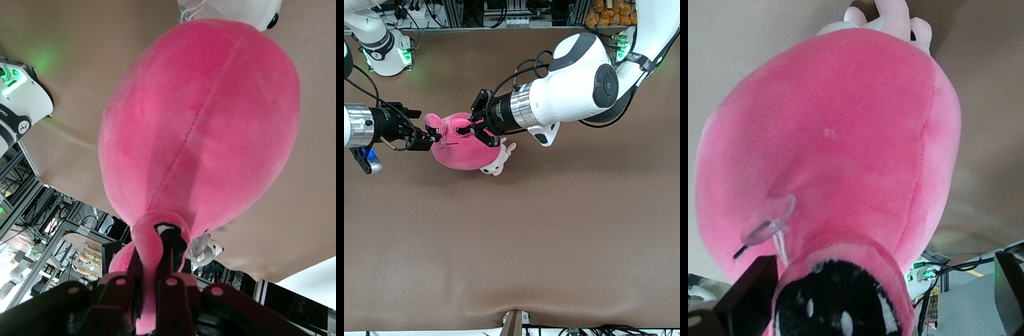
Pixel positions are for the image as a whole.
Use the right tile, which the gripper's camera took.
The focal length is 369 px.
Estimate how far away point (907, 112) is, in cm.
19.2
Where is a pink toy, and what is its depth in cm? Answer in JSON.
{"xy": [833, 155], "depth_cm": 17.3}
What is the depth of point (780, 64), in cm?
19.4
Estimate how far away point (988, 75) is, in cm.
54.3
